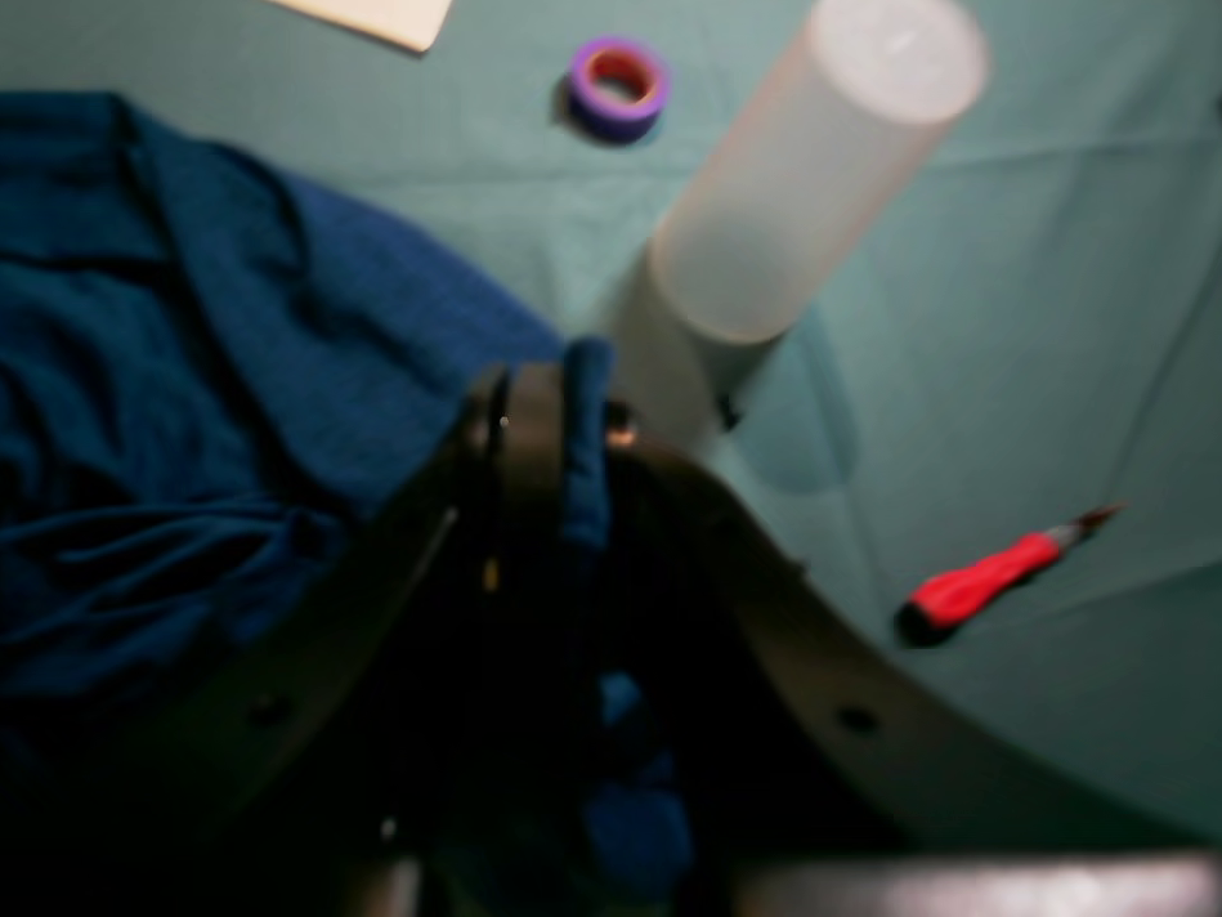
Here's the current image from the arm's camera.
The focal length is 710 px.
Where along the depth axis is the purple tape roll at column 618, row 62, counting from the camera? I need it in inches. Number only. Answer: 14.1
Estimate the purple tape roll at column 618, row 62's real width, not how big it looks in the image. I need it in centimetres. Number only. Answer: 5.0
